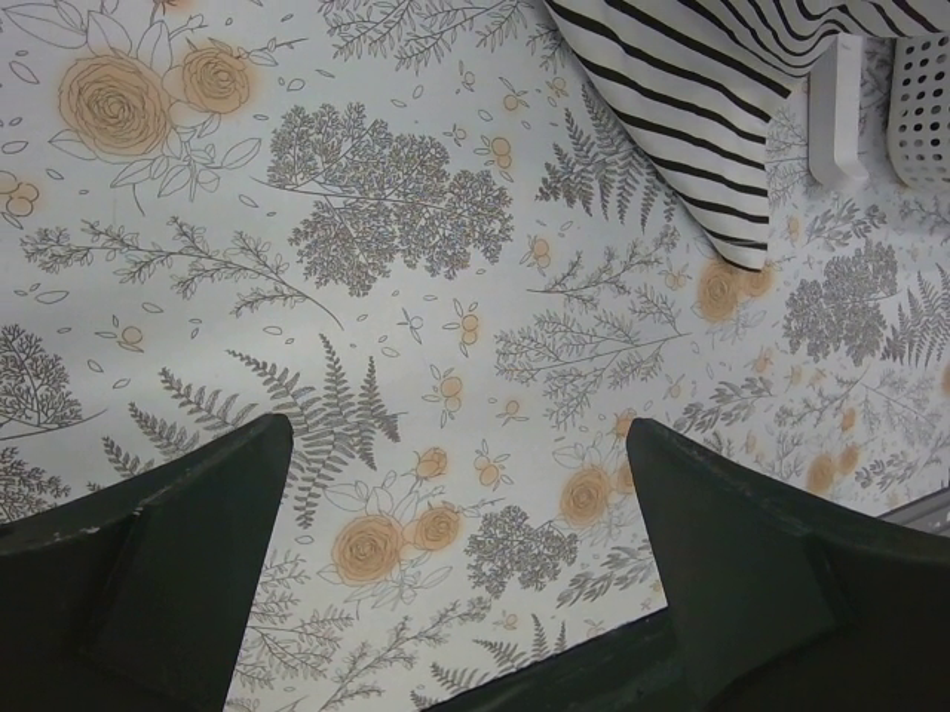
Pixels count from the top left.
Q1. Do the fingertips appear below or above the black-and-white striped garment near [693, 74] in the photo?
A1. The fingertips appear below the black-and-white striped garment near [693, 74] in the photo.

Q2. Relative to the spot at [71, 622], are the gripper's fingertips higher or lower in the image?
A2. The gripper's fingertips are higher in the image.

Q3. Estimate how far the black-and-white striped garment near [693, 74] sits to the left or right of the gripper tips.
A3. From here, 5.6 inches right.

